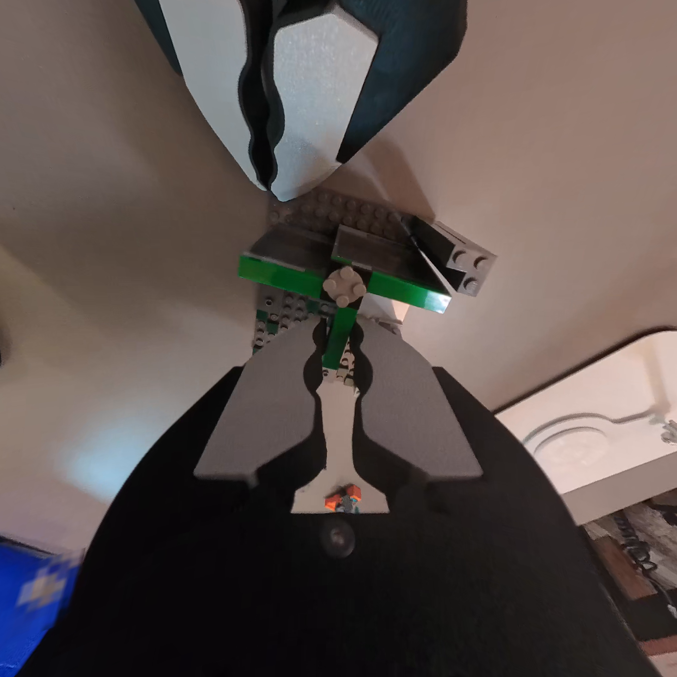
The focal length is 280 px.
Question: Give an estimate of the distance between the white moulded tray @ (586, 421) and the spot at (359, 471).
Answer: Around 273 mm.

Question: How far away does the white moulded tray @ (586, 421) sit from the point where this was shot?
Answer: Around 247 mm.

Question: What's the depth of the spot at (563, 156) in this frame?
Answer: Around 151 mm.

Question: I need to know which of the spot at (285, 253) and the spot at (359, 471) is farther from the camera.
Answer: The spot at (285, 253).

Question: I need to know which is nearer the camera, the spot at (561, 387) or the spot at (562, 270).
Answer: The spot at (562, 270).

